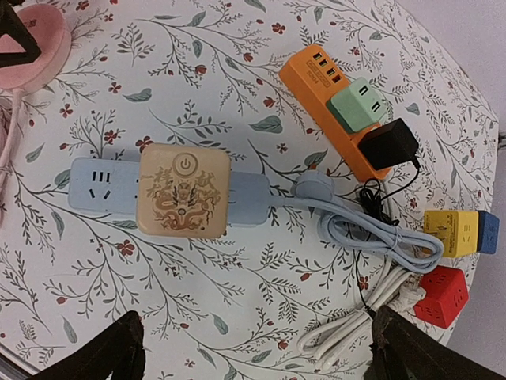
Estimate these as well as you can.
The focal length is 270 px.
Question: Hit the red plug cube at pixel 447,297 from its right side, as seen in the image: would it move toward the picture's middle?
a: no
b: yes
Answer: b

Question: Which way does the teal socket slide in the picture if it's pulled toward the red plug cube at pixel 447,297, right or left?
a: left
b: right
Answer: b

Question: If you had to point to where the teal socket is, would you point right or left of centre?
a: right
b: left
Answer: a

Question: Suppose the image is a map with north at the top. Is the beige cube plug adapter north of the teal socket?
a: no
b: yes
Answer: a

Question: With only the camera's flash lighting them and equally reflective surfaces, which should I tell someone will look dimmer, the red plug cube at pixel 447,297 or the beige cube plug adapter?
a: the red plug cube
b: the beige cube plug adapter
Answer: a

